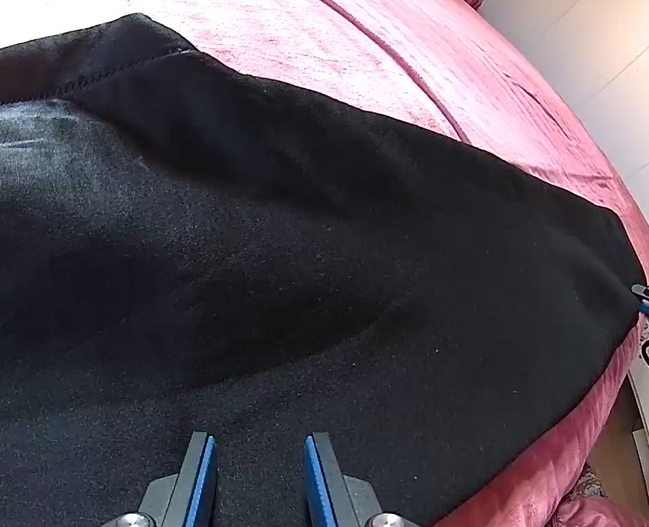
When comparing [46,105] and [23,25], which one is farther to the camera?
[23,25]

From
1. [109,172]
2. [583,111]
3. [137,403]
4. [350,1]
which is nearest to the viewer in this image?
[137,403]

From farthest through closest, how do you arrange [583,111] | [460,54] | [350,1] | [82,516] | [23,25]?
[583,111] > [460,54] > [350,1] > [23,25] > [82,516]

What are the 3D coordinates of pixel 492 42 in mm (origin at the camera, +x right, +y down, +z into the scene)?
(425, -548, 874)

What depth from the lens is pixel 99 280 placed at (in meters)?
0.12

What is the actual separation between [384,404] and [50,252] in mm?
125

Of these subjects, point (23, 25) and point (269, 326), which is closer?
point (269, 326)

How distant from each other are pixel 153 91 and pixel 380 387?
143 mm

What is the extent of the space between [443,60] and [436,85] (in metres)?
0.12

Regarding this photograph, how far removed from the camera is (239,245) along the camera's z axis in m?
0.14

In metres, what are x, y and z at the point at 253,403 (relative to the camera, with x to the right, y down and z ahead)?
(-0.022, 0.044, 0.127)

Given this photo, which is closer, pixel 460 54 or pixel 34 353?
pixel 34 353

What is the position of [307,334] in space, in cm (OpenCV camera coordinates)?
(-0.6, 2.5, 14.7)

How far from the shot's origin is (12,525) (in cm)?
7.1

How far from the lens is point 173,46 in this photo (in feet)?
0.49

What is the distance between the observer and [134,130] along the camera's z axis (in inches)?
5.67

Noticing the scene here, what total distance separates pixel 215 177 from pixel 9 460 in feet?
0.40

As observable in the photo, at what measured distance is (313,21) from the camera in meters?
0.33

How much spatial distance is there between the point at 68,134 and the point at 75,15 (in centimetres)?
13.9

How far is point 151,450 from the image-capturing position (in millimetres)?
103

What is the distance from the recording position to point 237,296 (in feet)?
0.45

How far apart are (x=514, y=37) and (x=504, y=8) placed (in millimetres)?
174

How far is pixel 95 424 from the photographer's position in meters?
0.10
